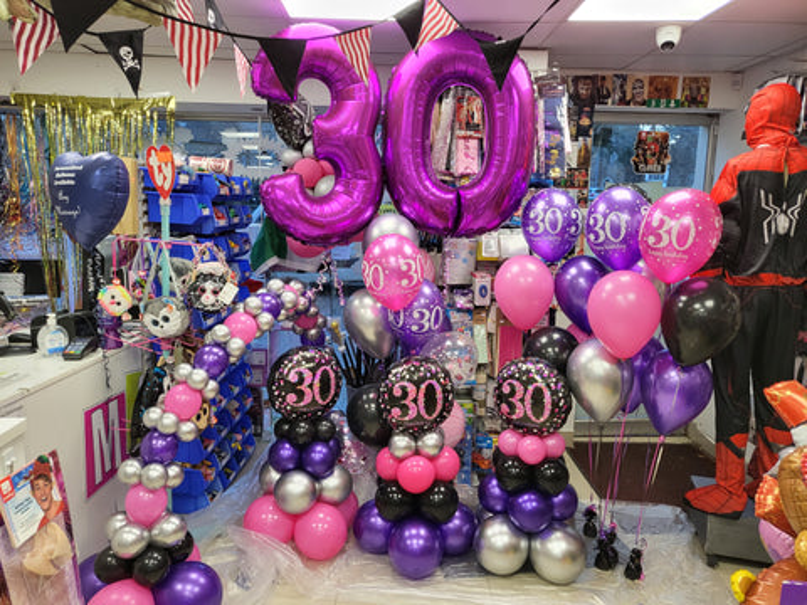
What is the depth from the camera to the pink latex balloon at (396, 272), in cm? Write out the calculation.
Opposite edges: (393, 233), (393, 311)
True size across the line of sight ≈ 32.7 cm
Size in the image = 311 - 233 = 78 px
Focal length ≈ 580 px
Distance from the camera = focal length × true size / size in the image = 580 × 32.7 / 78 = 243.2 cm
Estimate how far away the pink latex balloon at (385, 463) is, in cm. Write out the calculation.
Opposite edges: (387, 447), (387, 480)
True size across the line of sight ≈ 14.8 cm
Size in the image = 480 - 447 = 33 px
Distance from the camera = focal length × true size / size in the image = 580 × 14.8 / 33 = 260.1 cm
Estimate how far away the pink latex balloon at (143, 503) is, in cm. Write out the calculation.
Opposite edges: (145, 486), (145, 527)
True size across the line of sight ≈ 14.7 cm
Size in the image = 527 - 486 = 41 px
Distance from the camera = focal length × true size / size in the image = 580 × 14.7 / 41 = 208.0 cm
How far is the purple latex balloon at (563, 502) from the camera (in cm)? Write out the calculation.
Opposite edges: (568, 484), (568, 519)
True size across the line of sight ≈ 15.6 cm
Size in the image = 519 - 484 = 35 px
Distance from the camera = focal length × true size / size in the image = 580 × 15.6 / 35 = 258.5 cm
